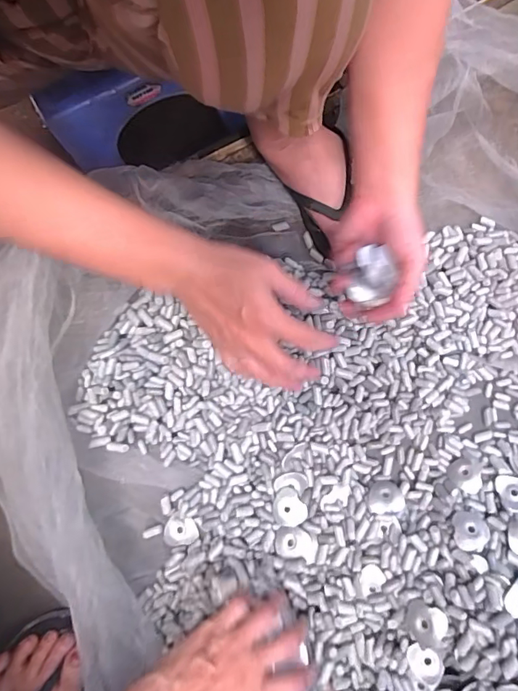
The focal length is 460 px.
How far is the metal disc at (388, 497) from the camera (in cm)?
47.8
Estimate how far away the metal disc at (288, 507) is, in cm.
47.6
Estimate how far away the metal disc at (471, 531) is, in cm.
44.5
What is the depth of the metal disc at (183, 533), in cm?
48.6
